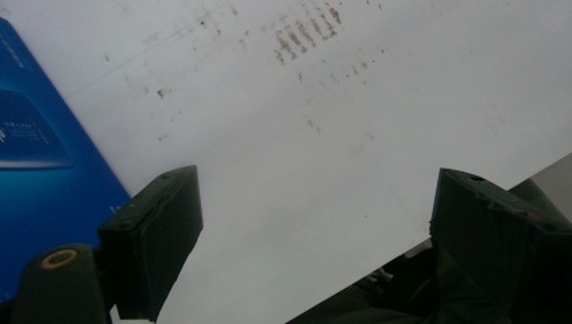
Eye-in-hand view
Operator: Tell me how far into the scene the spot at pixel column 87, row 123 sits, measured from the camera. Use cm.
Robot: Roughly 27.4 cm from the viewpoint.
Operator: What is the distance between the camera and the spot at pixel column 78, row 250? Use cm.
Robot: Its depth is about 6.5 cm.
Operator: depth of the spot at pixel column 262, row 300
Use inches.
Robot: The depth is 11.6 in.
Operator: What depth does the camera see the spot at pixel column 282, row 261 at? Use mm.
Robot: I'd say 293 mm.
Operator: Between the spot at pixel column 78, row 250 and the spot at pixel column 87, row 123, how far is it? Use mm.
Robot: It comes to 259 mm.
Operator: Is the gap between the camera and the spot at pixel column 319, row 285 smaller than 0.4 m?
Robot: Yes
